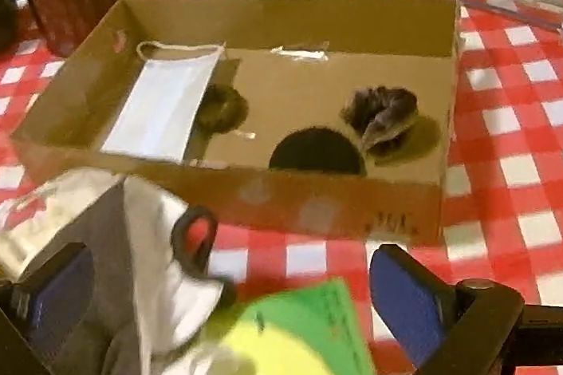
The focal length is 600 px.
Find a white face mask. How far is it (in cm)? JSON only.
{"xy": [155, 119], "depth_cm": 53.1}
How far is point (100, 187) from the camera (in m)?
0.368
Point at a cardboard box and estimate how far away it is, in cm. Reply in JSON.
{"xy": [377, 40], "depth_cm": 52.9}
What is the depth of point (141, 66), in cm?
60.4
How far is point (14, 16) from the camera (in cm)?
70.2
